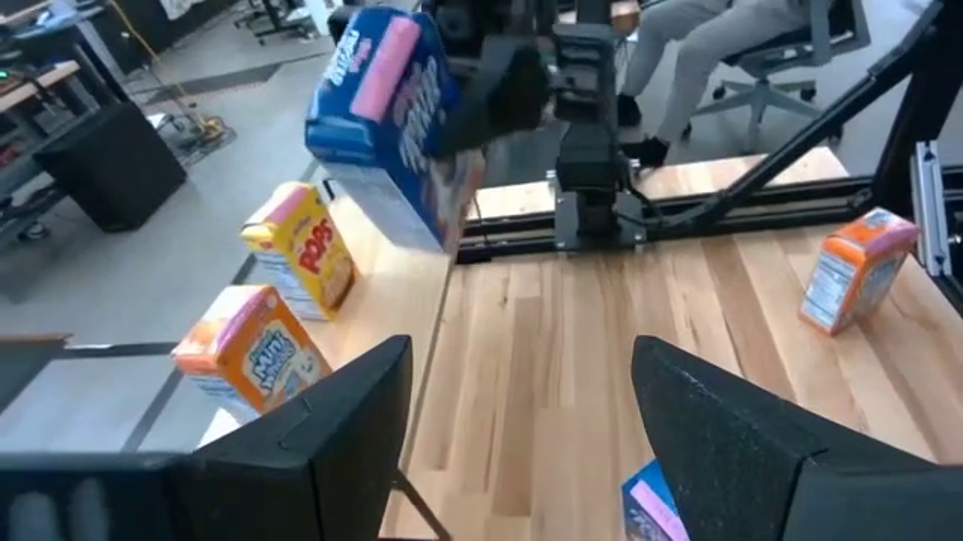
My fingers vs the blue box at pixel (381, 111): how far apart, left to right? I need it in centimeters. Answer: Roughly 5.3 centimeters to the left for the blue box at pixel (381, 111).
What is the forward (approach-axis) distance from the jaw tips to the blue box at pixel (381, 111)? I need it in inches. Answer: 4.5 inches or so.
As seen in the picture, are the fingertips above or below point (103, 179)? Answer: The fingertips appear below point (103, 179) in the picture.
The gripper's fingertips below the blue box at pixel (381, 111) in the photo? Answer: Yes.
